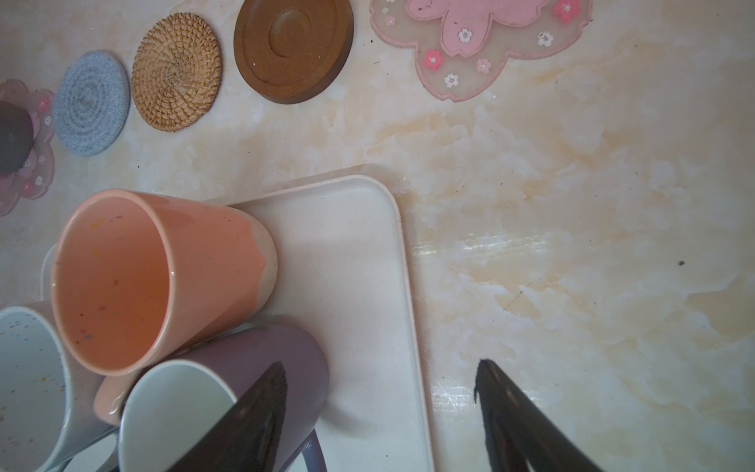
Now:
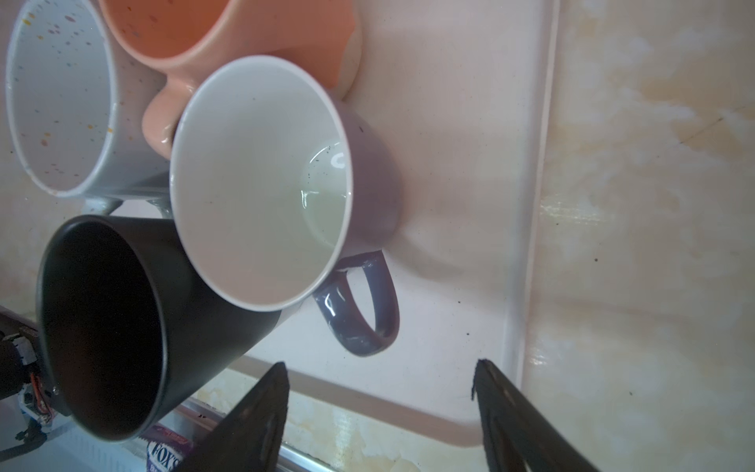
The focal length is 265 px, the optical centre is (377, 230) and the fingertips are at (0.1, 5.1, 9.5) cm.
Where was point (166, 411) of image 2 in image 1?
out of view
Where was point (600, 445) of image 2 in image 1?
out of view
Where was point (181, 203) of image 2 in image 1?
[127, 469]
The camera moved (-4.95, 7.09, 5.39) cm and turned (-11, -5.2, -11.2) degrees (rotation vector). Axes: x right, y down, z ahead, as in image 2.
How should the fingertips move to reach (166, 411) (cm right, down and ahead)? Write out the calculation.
Same point in image 1: out of view, so can't triangulate
Depth by eye ≈ 10.0 cm
Right of the camera ≈ -8.0 cm
Down from the camera ≈ 6.4 cm
Offset = (right, down, depth) - fingertips = (-8.0, 6.4, 10.0) - (0.1, 5.1, 9.5) = (-8.1, 1.3, 0.5) cm
Between the fingers? no
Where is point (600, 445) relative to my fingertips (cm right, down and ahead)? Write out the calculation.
Same point in image 1: out of view, so can't triangulate
Depth by eye ≈ 14.0 cm
Right of the camera ≈ 11.8 cm
Down from the camera ≈ 10.7 cm
Offset = (right, down, depth) - fingertips = (11.8, 10.7, 14.0) - (0.1, 5.1, 9.5) = (11.7, 5.6, 4.5) cm
Between the fingers? no
